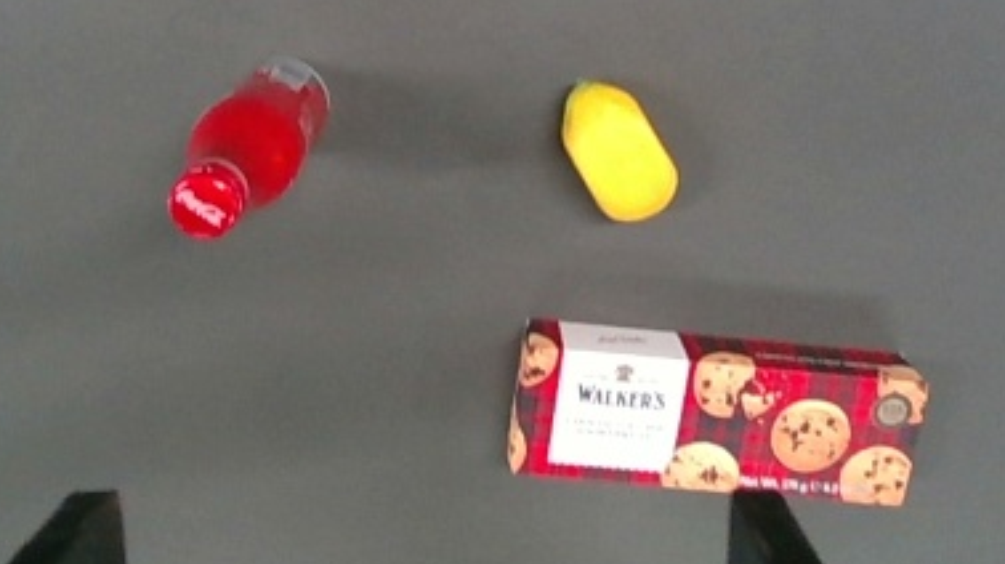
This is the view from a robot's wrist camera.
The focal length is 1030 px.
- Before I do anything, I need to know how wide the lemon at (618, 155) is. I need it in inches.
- Approx. 1.8 inches.
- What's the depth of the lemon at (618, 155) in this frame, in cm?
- Approx. 54.8 centimeters.
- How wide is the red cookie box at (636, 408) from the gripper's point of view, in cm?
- Approx. 9.3 centimeters.
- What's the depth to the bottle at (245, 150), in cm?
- Approx. 45.0 centimeters.
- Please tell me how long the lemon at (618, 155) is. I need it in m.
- Approx. 0.083 meters.
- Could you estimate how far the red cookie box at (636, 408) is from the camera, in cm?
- Approx. 59.8 centimeters.
